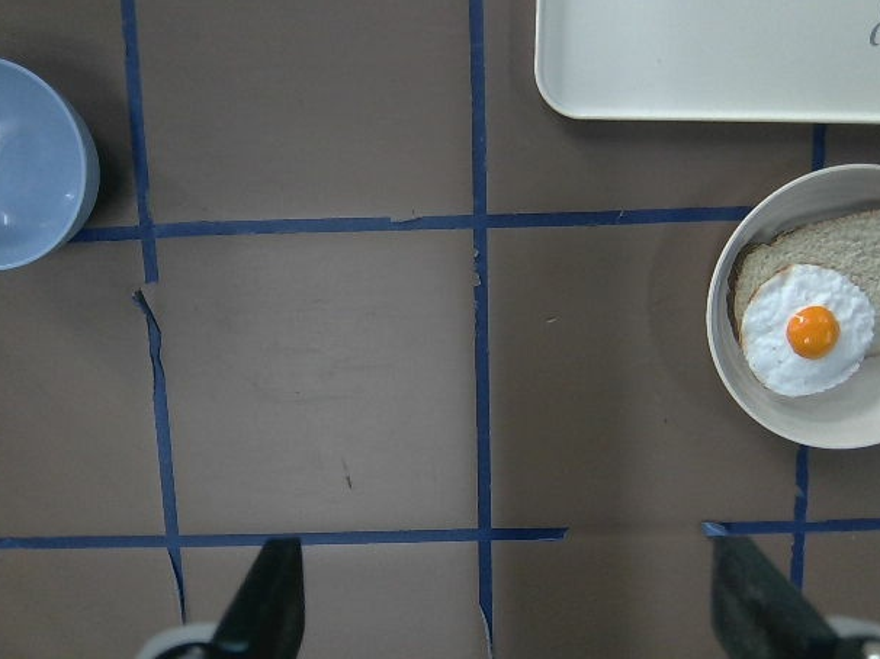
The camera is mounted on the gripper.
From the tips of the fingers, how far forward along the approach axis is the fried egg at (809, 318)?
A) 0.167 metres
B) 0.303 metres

B)

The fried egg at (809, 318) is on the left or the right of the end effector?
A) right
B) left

A)

